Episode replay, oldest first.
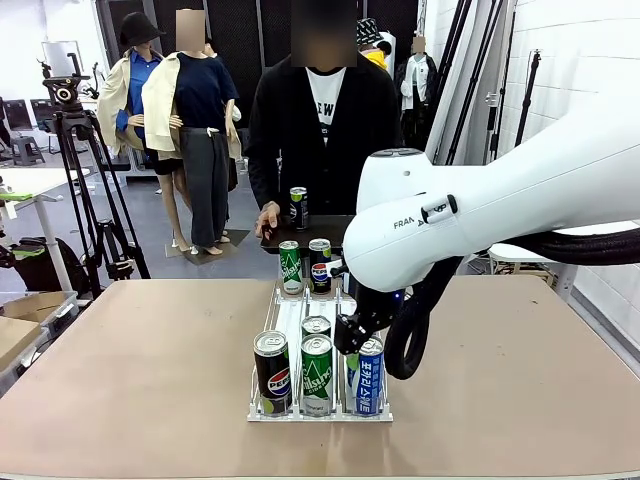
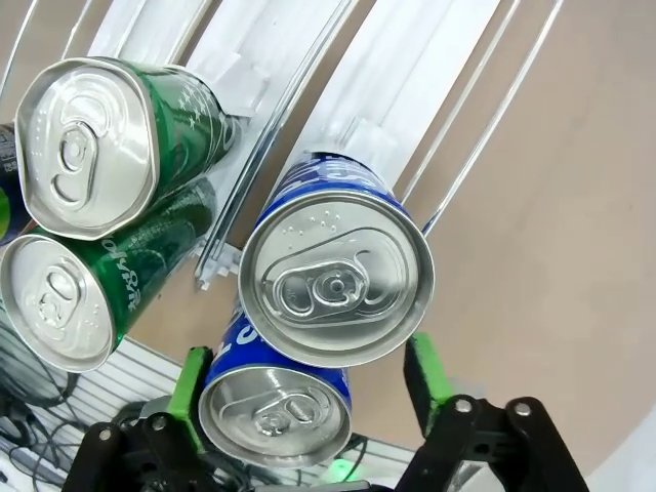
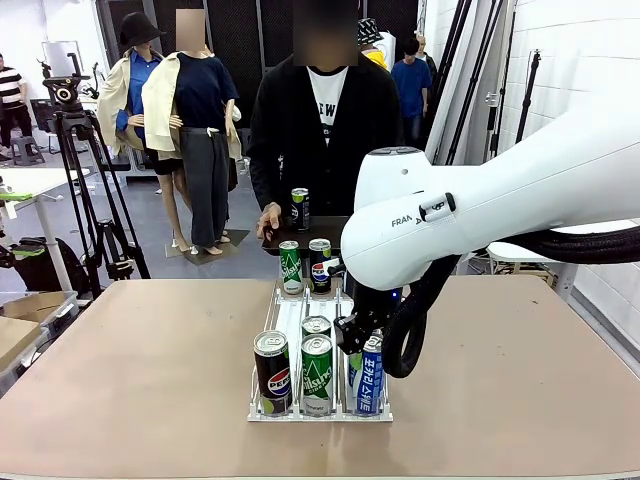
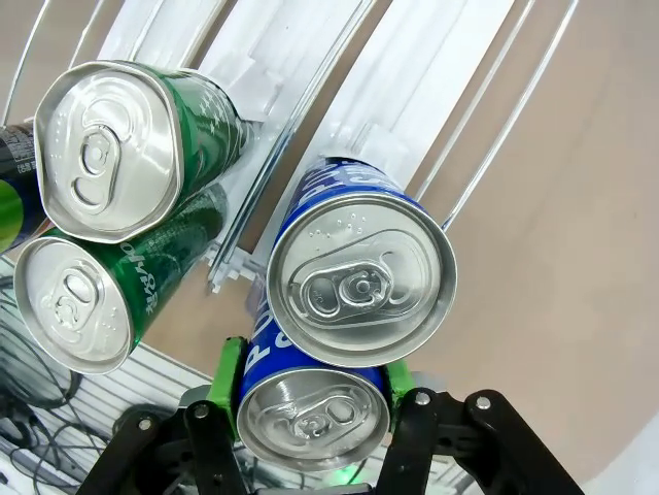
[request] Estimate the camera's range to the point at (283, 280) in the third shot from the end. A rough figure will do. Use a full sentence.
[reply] Relative to the camera, the point at (283, 280) in the third shot from the end sits at a depth of 0.09 metres.
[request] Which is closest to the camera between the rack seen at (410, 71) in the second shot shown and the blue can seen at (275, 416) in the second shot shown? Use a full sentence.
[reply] Between the blue can seen at (275, 416) in the second shot shown and the rack seen at (410, 71) in the second shot shown, the nearer to the camera turns out to be the blue can.
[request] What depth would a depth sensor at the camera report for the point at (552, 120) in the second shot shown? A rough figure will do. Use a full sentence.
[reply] Seen from the camera, the point at (552, 120) in the second shot shown lies at a depth of 0.21 metres.
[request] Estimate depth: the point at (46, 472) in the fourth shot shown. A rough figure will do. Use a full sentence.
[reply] From the lens, the point at (46, 472) in the fourth shot shown is about 0.52 metres away.
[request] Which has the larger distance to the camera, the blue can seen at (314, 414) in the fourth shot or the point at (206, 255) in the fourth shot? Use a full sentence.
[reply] Checking the blue can seen at (314, 414) in the fourth shot against the point at (206, 255) in the fourth shot, the farther from the camera turns out to be the point at (206, 255) in the fourth shot.
